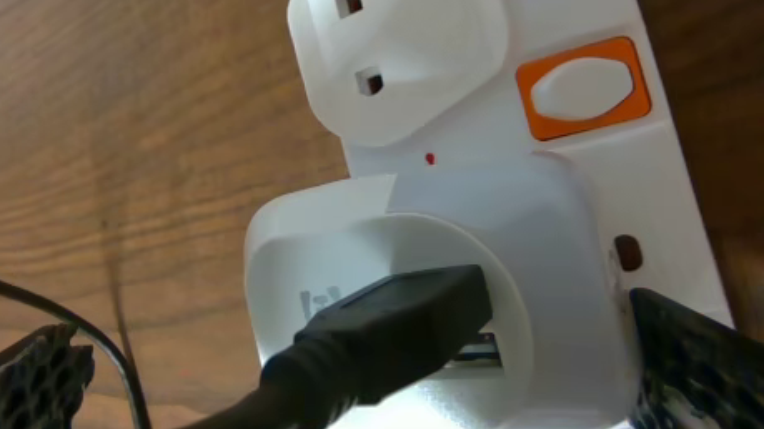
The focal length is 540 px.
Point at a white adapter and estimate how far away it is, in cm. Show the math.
Position in the image: (481, 75)
Opposite edges: (247, 249), (672, 123)
Size in the image = √((672 - 247)² + (249 - 123)²) = 443 px
True size ≈ 8.3 cm
Distance from the camera = focal length × true size / size in the image = 540 × 8.3 / 443 = 10.1 cm
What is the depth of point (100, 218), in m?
0.219
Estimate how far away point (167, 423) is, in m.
0.209
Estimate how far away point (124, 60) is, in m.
0.202
